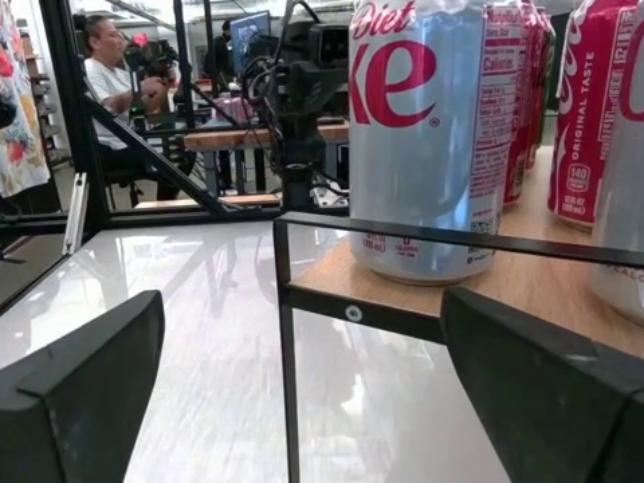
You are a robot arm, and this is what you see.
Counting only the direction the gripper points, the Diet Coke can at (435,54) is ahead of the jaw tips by 6.8 cm.
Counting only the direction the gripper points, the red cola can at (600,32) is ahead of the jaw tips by 13.2 cm.
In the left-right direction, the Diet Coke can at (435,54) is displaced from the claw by 4.8 cm right.
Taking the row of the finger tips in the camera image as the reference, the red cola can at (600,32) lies above it.
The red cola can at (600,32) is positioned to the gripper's right.
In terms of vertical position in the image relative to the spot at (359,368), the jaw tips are further up.
